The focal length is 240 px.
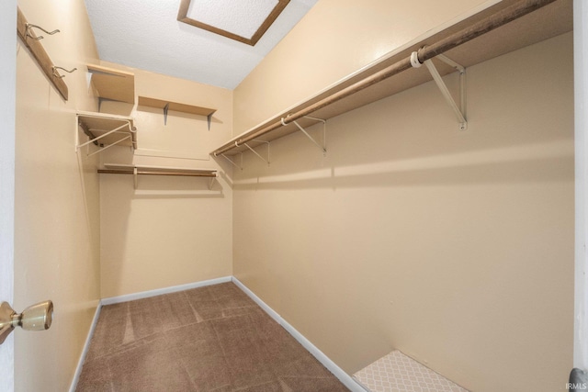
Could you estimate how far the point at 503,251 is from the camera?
0.93 meters

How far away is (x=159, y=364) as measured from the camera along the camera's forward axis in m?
1.78

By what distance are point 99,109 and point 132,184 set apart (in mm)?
850

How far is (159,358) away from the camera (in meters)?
1.84

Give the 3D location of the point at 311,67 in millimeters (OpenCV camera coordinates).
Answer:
(141, -1014, 1899)

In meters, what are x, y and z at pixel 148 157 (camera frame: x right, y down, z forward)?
(-1.74, -0.46, 2.88)

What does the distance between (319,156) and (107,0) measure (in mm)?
1986

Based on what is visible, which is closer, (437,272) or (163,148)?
(437,272)

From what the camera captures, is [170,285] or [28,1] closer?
[28,1]

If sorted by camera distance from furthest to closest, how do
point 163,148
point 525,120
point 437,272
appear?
point 163,148 → point 437,272 → point 525,120

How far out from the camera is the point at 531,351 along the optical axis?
0.86 m

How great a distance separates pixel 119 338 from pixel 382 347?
2160 millimetres

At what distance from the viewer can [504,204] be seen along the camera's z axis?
918 mm

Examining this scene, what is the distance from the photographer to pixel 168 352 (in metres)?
1.92

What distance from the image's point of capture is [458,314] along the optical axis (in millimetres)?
1049

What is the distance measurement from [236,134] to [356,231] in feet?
7.80

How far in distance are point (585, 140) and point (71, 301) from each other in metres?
2.19

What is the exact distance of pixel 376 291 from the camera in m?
1.41

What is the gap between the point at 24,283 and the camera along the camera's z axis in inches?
32.9

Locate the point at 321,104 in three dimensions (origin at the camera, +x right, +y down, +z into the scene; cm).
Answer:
(15, -50, 132)

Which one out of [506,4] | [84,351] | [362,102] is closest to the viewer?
[506,4]

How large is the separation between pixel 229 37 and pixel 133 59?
1.22m

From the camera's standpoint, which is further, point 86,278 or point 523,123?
point 86,278
